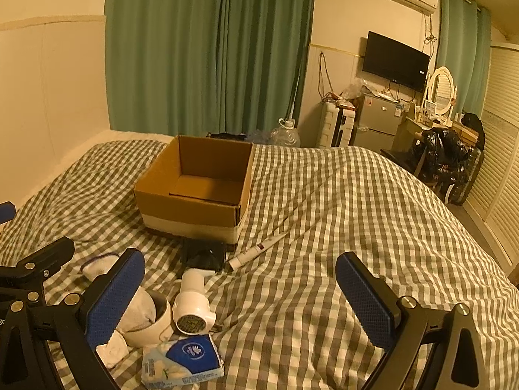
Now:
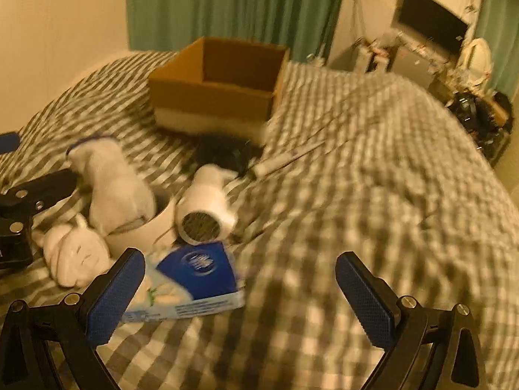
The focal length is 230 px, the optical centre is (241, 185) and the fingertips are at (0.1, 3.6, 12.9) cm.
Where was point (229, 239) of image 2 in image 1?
[213, 329]
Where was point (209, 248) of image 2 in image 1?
[199, 340]
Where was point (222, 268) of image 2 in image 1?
[209, 354]
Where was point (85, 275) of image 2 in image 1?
[112, 360]
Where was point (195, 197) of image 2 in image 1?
[184, 304]
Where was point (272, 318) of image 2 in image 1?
[244, 381]
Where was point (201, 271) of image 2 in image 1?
[195, 356]
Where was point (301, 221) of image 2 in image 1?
[264, 314]
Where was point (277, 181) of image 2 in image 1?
[246, 279]
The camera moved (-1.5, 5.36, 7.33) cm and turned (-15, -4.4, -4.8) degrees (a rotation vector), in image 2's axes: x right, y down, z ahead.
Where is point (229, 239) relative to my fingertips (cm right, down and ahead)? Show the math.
Same point in image 1: (213, 329)
Lens distortion: too large to triangulate
Estimated depth ≈ 19.8 cm
Right of the camera = (x - centre x) * depth / focal length = (229 - 241) * 19.8 / 230 = -1.0 cm
Down from the camera = (y - centre y) * depth / focal length = (239 - 185) * 19.8 / 230 = 4.6 cm
From the fingertips = (right, down, depth) - fingertips = (-1.0, 4.6, 19.8) - (0.1, 3.6, 12.9) = (-1.1, 1.0, 6.9) cm
Between the fingers? no
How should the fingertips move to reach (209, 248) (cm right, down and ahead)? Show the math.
Same point in image 1: (199, 340)
Lens distortion: too large to triangulate
Estimated depth ≈ 14.8 cm
Right of the camera ≈ -2.1 cm
Down from the camera ≈ 4.2 cm
From the fingertips = (right, down, depth) - fingertips = (-2.1, 4.2, 14.8) - (0.1, 3.6, 12.9) = (-2.2, 0.6, 1.9) cm
Between the fingers? no
